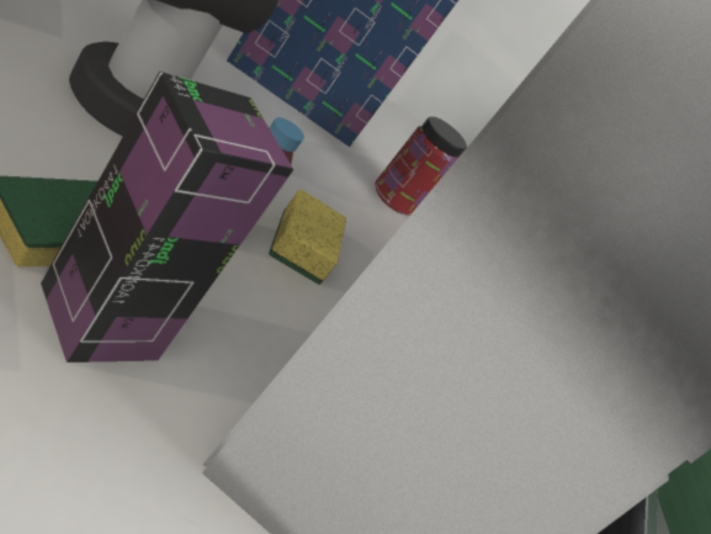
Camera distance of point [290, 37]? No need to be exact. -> 987 mm
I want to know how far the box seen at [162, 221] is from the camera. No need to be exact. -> 468 mm
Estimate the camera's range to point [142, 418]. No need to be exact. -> 535 mm
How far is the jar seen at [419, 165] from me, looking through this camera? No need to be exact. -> 951 mm
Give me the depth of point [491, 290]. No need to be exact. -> 409 mm
